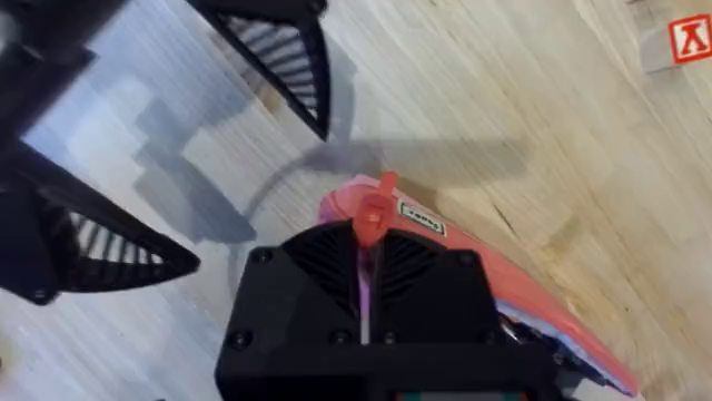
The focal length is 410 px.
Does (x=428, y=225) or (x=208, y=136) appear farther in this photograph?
(x=208, y=136)

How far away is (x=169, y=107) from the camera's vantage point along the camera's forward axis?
304 millimetres

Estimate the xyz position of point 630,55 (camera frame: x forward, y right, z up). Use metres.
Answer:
(0.309, 0.205, 0.106)

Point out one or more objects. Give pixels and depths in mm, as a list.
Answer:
- block (689, 40): 279 mm

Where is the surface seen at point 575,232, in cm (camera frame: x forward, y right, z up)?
(32.0, 16.9, -2.9)

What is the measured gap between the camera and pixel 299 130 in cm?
30.8

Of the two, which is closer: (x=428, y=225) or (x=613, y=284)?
(x=428, y=225)

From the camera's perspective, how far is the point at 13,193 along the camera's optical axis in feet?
0.52

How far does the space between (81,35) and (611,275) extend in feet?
1.21

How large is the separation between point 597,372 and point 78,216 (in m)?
0.27

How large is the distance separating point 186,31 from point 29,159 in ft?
0.57

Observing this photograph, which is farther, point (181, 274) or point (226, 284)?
point (226, 284)

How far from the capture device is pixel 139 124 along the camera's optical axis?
12.00 inches

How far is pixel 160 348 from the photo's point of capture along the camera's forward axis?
321 millimetres

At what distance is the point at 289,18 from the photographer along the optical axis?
0.18 metres

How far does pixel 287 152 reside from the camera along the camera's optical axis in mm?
309

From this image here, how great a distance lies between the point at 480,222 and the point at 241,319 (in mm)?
227

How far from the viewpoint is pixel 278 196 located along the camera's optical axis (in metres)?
0.31
